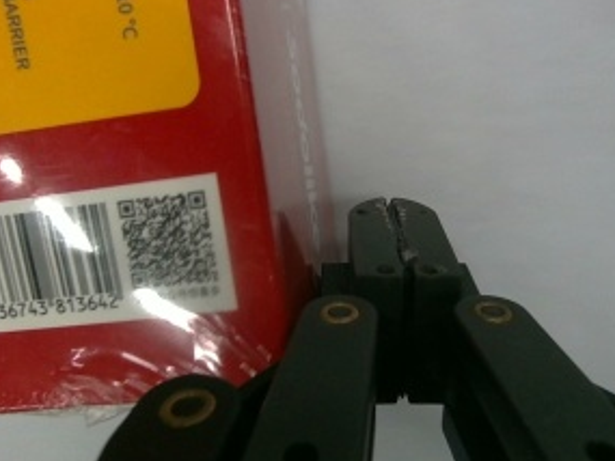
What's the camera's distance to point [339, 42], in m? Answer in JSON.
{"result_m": 0.108}
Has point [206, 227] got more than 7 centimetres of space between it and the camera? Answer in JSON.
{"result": true}
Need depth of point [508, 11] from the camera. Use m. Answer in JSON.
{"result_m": 0.100}
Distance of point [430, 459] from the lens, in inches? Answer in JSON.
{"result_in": 4.6}
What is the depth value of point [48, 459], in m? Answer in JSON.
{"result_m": 0.135}
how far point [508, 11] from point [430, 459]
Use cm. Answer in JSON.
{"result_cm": 11.0}
